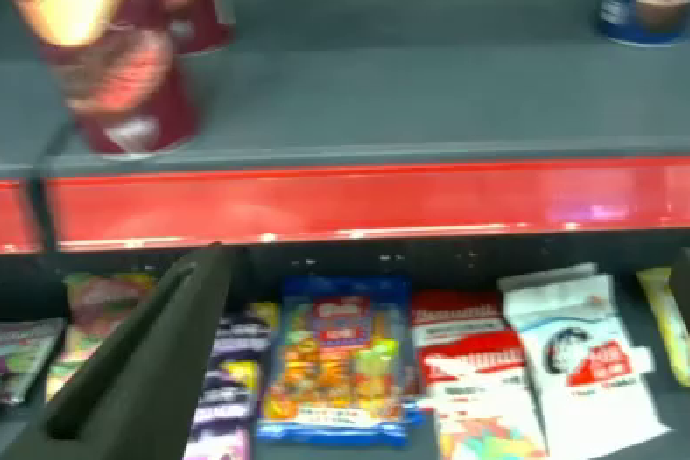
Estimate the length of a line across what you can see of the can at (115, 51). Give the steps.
True size ≈ 6.0 cm
Endpoints: (51, 68), (170, 38)
Apparent size = √((170 − 51)² + (68 − 38)²) = 123 px
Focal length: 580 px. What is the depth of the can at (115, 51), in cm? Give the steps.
Depth = focal length × true size ÷ apparent size = 580 × 6.0 ÷ 123 = 28.3 cm
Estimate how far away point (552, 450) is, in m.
0.632
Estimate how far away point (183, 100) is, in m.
0.317
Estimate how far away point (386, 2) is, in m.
0.478
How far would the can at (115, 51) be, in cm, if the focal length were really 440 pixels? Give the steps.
Depth = focal length × true size ÷ apparent size = 440 × 6.0 ÷ 123 = 21.5 cm
